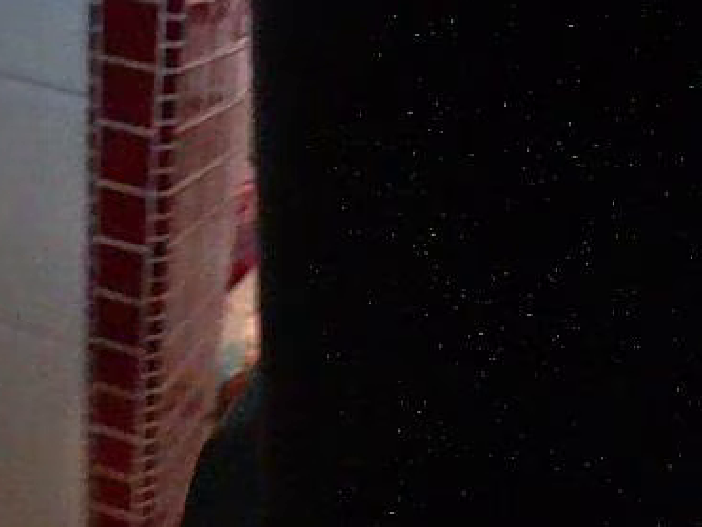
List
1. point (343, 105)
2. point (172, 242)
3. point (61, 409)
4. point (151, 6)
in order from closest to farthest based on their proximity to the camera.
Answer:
point (343, 105) → point (151, 6) → point (172, 242) → point (61, 409)

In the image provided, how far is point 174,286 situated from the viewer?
63.2cm

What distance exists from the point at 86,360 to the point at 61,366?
0.032 meters

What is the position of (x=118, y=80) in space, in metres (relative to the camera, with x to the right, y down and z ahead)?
(-0.163, -0.128, 0.537)

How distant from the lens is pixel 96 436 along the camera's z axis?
2.308ft

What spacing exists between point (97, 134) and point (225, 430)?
0.524 metres

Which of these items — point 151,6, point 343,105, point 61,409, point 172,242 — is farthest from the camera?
point 61,409

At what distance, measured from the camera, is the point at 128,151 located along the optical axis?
560mm

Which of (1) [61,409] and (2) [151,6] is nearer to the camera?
(2) [151,6]

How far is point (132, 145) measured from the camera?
1.827 feet

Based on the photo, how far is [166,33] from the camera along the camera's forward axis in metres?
0.514

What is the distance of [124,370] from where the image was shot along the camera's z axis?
2.149 ft

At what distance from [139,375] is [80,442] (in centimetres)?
11.9

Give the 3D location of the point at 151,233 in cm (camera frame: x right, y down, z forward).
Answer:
(-15.2, -2.4, 58.8)

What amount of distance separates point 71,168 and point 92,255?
73mm

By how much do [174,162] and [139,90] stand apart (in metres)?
0.059

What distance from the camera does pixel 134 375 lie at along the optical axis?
65.4 cm

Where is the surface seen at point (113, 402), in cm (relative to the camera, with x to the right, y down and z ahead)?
(-20.7, 12.0, 67.5)

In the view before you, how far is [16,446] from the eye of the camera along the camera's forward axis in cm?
74.9

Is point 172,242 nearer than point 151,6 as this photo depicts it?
No

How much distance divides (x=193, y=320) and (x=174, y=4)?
0.302 m

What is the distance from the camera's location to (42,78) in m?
0.557
